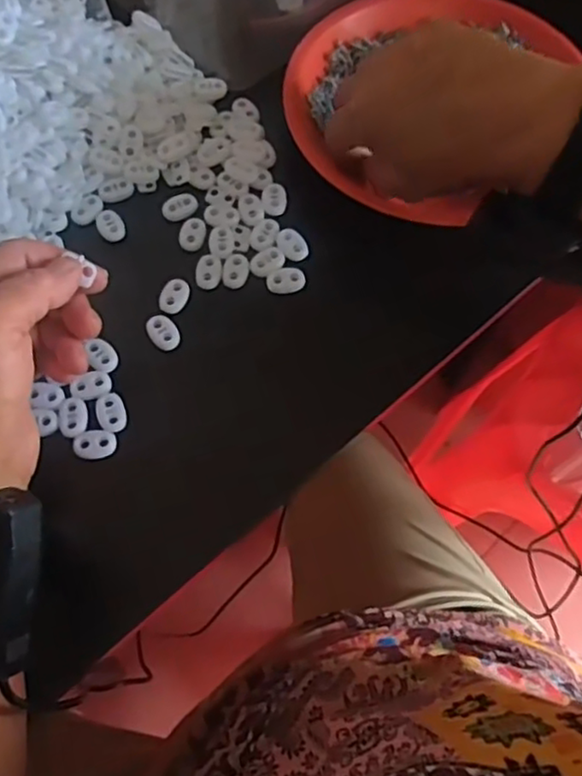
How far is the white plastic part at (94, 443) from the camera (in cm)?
35.2
